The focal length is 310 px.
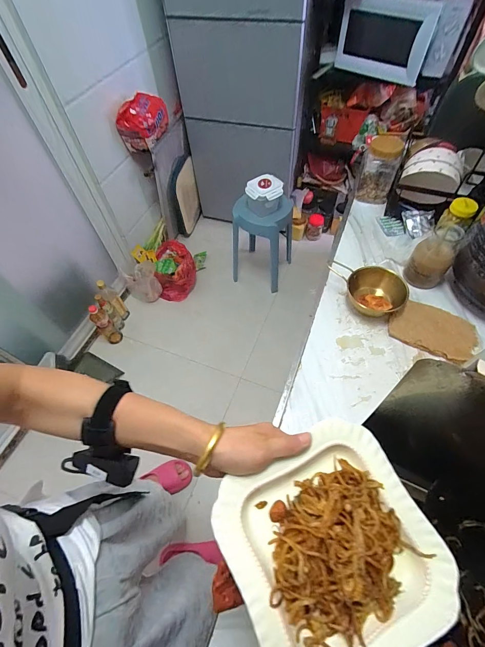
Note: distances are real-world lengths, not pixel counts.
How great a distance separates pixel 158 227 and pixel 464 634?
195.0 cm

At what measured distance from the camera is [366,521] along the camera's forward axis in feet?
0.979

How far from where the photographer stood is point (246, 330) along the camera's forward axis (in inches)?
72.50

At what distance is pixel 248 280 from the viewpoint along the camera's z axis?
6.133ft

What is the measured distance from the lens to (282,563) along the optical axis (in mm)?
287

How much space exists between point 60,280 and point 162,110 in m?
0.946

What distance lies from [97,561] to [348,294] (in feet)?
2.351

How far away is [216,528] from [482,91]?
3.115 feet

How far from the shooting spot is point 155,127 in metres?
1.411

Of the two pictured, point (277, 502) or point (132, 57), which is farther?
point (132, 57)

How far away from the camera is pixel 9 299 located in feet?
3.877

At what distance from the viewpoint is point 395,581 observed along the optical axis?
1.018ft

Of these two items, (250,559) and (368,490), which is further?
(368,490)

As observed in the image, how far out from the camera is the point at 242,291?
1.860 m

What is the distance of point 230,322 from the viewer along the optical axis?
1849 millimetres

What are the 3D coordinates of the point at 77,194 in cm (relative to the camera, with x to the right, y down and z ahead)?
(-70.3, -54.8, 130.5)

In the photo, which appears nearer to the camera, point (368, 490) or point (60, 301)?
point (368, 490)

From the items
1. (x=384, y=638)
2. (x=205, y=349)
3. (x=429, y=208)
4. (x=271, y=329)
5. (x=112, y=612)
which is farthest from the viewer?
(x=205, y=349)

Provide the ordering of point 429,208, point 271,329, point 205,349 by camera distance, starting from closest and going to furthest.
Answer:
point 429,208, point 271,329, point 205,349

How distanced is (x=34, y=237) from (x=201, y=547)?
153.1cm

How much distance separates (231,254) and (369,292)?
125.3 centimetres

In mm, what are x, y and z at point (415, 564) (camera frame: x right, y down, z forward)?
(175, 244, 312)

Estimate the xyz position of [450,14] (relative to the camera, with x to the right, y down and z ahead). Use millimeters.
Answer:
(849, -1259, 1251)
